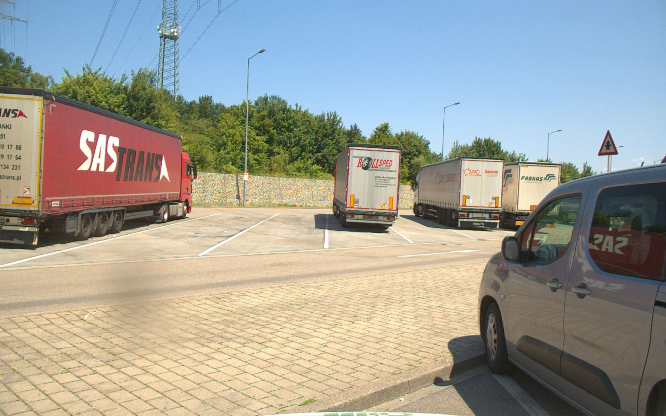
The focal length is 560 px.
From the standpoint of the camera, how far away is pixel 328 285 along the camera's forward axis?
9256 millimetres

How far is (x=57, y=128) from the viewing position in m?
15.3

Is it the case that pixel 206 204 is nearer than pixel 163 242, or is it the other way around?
pixel 163 242

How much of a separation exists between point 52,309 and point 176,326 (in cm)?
237

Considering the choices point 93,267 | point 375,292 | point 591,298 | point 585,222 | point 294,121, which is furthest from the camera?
point 294,121

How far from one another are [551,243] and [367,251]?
44.7ft

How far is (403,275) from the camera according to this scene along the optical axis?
1065 cm

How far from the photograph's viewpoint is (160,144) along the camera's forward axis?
2458cm

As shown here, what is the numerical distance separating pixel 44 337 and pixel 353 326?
125 inches

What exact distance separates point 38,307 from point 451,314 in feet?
18.1

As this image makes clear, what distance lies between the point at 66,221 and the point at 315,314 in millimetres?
11976

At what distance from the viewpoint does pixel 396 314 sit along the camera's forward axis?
7.21 metres

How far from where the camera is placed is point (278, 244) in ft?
63.4

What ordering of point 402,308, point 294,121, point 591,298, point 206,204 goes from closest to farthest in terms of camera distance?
point 591,298, point 402,308, point 206,204, point 294,121

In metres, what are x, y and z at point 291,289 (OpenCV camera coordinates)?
(-0.74, 1.26, 8.76)

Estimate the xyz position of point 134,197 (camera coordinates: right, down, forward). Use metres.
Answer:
(-7.86, -0.28, 21.59)

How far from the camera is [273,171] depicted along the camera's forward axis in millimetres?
53763

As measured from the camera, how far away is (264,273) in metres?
11.7

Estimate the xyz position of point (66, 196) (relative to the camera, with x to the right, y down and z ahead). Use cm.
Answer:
(-776, -22, 1599)

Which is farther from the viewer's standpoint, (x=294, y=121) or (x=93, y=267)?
(x=294, y=121)

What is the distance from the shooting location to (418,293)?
8.74m

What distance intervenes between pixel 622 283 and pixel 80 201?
16.7m

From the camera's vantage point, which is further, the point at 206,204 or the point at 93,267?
the point at 206,204
